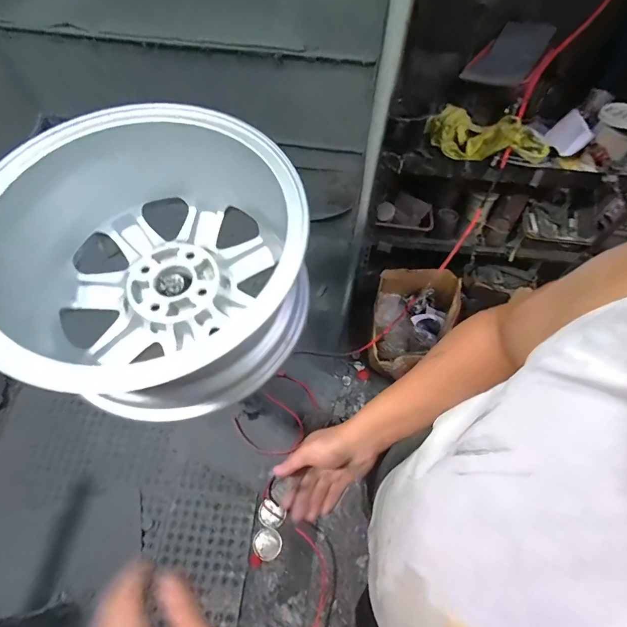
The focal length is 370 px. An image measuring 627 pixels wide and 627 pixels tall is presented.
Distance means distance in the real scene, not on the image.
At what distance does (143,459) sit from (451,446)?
144.3cm

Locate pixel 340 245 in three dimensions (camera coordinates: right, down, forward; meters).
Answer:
(0.141, -0.343, 1.923)

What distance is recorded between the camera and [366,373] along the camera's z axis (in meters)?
1.54

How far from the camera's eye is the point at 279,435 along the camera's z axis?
1.42 meters

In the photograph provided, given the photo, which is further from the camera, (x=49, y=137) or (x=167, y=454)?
(x=167, y=454)

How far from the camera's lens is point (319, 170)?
1624mm

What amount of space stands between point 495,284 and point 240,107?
129.3 cm

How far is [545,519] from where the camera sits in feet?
0.66

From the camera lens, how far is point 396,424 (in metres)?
0.47

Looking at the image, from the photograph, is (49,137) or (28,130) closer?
(49,137)

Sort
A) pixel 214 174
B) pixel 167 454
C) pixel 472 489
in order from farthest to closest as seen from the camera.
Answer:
pixel 167 454, pixel 214 174, pixel 472 489

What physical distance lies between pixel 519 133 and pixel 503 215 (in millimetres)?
300

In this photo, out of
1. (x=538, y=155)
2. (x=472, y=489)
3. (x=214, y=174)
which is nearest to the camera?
(x=472, y=489)

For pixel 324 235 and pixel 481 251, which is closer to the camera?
pixel 481 251

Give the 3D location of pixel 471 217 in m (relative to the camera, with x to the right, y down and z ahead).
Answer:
(0.538, -0.323, 1.271)

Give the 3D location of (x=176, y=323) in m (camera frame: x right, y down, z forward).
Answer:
(-0.199, 0.015, 0.543)

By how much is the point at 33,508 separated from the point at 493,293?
6.653 feet

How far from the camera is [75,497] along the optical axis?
136.4 centimetres

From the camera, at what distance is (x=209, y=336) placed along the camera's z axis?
0.55 m

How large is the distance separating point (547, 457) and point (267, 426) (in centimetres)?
129.4

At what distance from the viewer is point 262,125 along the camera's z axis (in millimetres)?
1541

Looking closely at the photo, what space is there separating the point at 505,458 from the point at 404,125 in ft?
3.29

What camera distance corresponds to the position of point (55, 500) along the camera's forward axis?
134.0 cm
